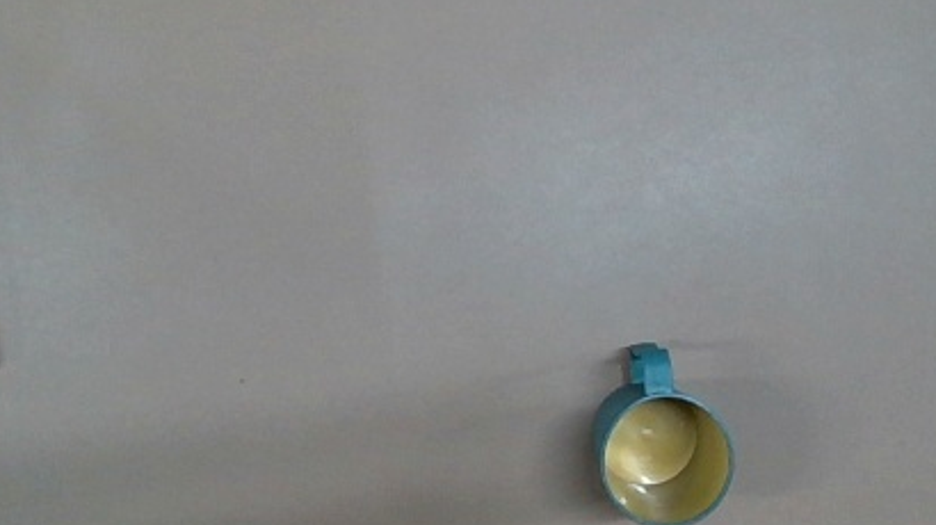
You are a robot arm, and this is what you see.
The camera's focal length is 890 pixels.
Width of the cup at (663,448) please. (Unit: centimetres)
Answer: 8.7 centimetres.
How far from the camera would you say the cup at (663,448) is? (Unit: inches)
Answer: 24.6 inches.
